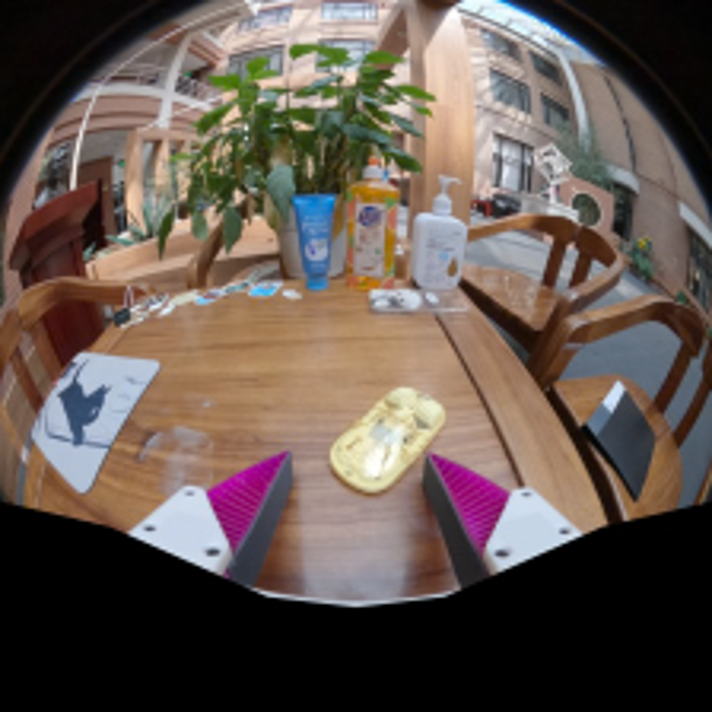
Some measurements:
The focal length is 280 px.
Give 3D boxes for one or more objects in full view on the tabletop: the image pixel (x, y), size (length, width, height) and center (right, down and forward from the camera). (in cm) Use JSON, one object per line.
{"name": "yellow soap dish", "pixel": [376, 452], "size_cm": [10.0, 5.5, 1.5], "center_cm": [2.7, 6.5, 21.3]}

